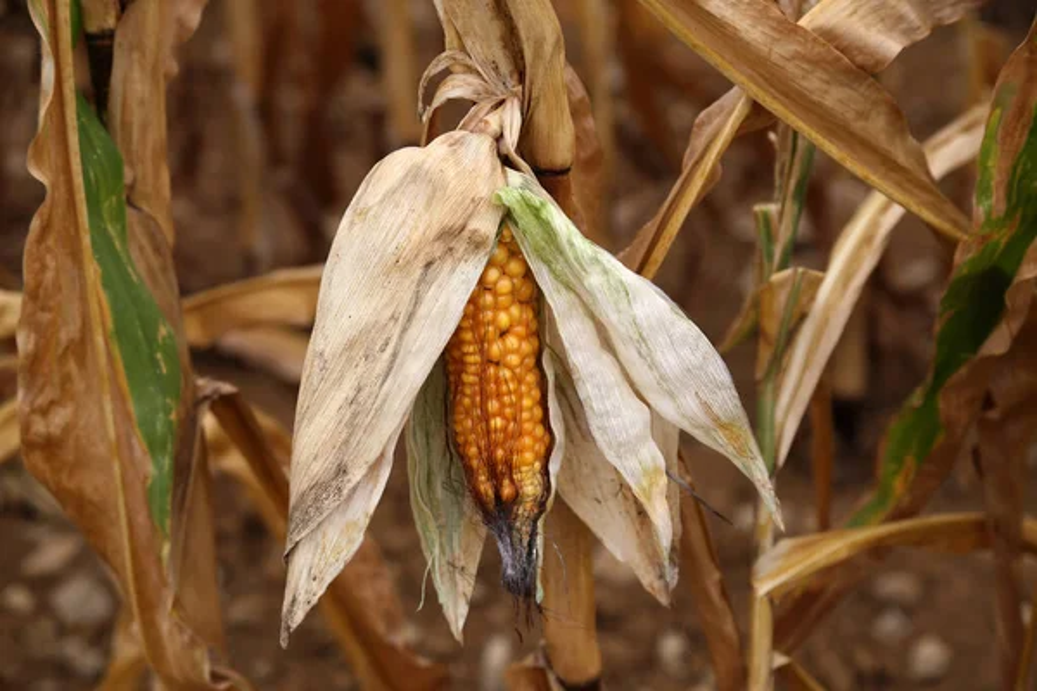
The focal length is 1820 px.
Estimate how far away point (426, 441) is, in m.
0.774
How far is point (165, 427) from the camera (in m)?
0.880
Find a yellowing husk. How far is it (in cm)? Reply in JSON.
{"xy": [379, 339], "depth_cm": 71.2}
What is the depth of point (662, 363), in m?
0.723
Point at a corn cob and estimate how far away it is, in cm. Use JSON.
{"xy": [502, 406], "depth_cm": 72.4}
